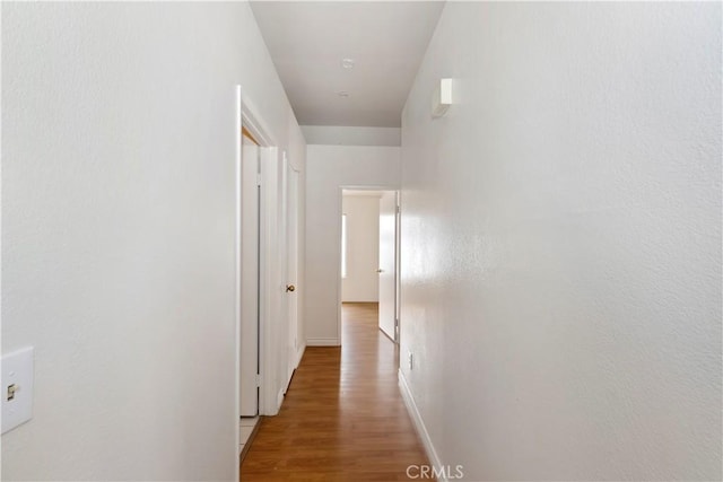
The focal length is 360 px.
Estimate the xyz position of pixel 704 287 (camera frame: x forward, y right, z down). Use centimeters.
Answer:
(56, 52, 7)

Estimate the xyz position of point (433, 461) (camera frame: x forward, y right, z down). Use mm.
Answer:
(2105, 416, 1276)

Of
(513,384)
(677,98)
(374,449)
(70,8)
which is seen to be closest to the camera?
(677,98)

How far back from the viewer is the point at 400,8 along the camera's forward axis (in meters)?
2.06

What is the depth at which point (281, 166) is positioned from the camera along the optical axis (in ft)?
9.59

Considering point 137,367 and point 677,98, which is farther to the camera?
point 137,367

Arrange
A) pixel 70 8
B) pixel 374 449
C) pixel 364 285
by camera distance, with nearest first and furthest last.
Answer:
pixel 70 8 → pixel 374 449 → pixel 364 285

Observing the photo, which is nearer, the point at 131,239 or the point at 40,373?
the point at 40,373

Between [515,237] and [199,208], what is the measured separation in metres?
1.10

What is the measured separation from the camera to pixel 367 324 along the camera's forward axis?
598 cm

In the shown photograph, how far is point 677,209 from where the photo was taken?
1.95 ft

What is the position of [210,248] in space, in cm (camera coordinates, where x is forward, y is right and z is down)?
(144, -60, 3)

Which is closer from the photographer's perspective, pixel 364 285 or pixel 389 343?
pixel 389 343

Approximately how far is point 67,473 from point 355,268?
24.3ft

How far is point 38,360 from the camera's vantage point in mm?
642

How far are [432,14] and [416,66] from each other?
722mm

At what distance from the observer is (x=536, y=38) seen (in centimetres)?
102

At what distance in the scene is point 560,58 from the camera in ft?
2.96

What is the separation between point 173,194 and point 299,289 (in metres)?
3.15

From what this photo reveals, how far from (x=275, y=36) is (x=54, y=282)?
2265 mm

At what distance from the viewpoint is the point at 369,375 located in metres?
3.64

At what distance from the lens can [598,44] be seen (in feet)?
2.51

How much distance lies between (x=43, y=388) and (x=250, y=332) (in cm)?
211
